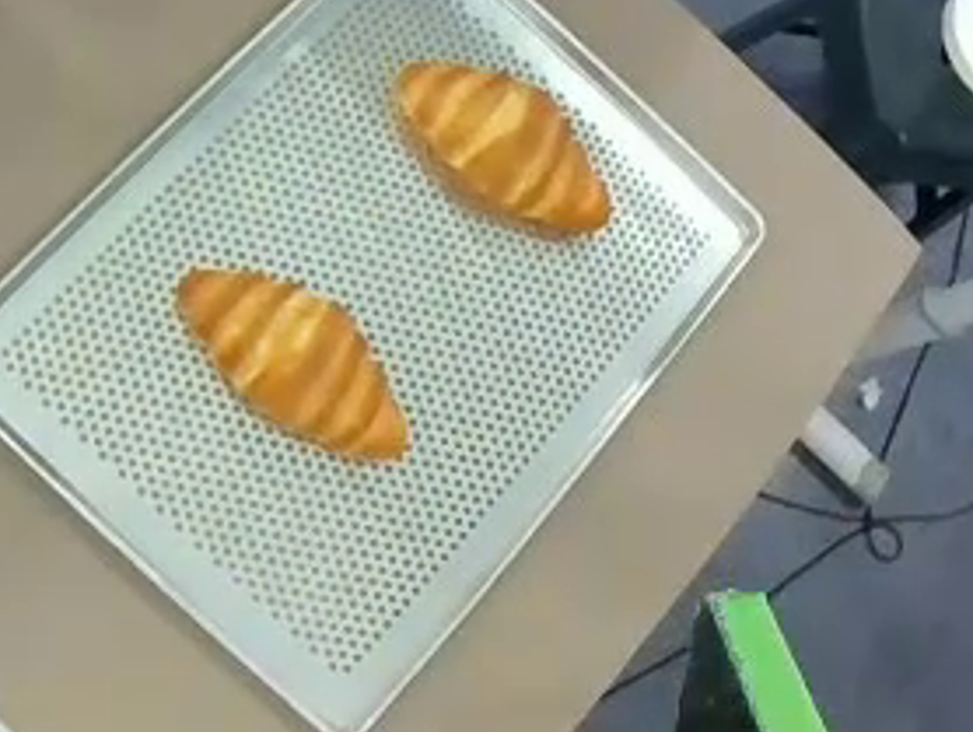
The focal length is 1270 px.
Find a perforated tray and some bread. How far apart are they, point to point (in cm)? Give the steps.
Perforated tray: at (330, 569), depth ≈ 67.3 cm
Bread: at (285, 348), depth ≈ 65.1 cm
Offset across the image ≈ 12.4 cm
Depth offset = 67.3 − 65.1 = 2.2 cm
Total distance = √(offset across the image² + depth offset²) = √(12.4² + 2.2²) = 12.6 cm
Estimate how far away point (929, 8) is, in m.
1.402
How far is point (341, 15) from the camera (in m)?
0.752
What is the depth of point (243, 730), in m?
0.647
